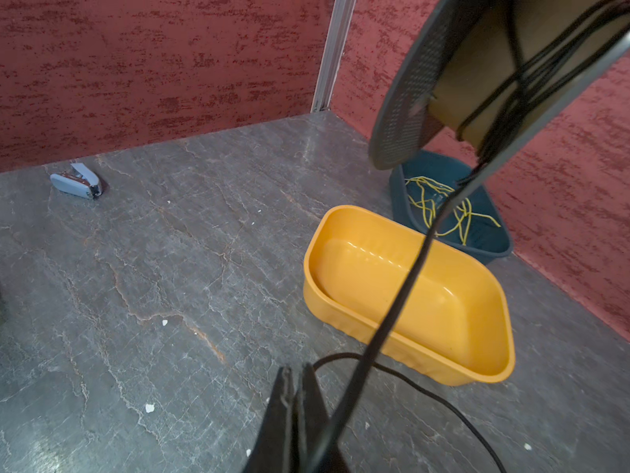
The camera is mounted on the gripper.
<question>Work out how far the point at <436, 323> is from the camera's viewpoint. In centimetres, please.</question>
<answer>38.5</answer>
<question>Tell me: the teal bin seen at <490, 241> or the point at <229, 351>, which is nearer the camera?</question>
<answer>point at <229, 351></answer>
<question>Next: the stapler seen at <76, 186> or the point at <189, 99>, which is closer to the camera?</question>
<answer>stapler seen at <76, 186></answer>
